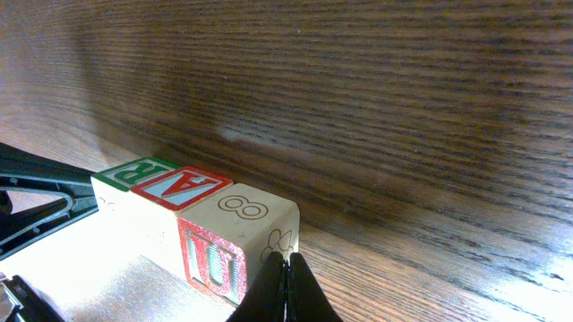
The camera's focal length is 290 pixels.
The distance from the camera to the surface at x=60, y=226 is 138 mm.
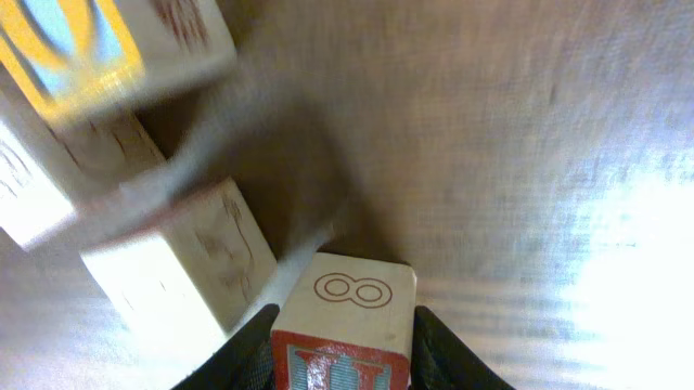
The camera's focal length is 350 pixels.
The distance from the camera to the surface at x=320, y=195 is 97 mm.
